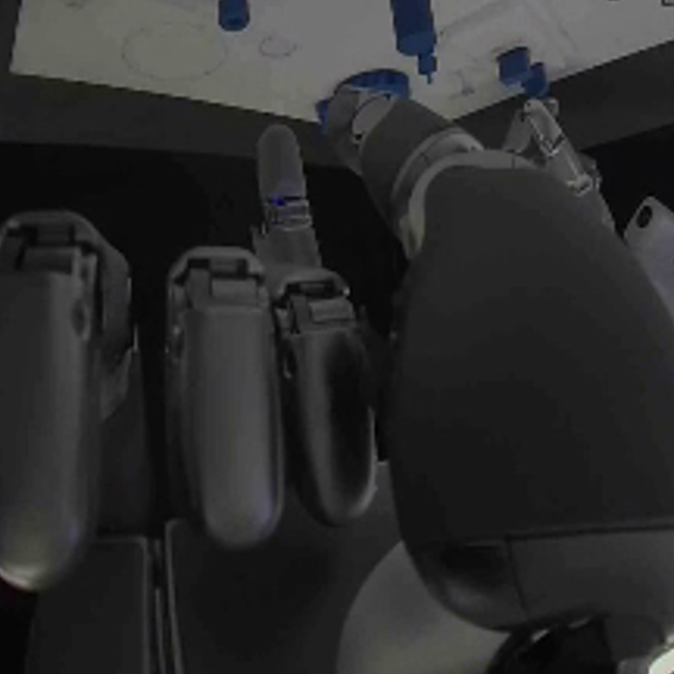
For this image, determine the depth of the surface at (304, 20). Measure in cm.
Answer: Roughly 18.8cm.
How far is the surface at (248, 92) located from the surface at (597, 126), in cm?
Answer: I get 53.7cm.
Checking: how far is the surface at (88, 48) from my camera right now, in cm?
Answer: The depth is 18.9cm.
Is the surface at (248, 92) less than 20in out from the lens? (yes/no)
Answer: Yes
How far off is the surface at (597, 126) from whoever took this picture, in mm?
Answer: It's 528mm away.
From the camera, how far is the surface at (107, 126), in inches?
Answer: Maybe 11.9in.
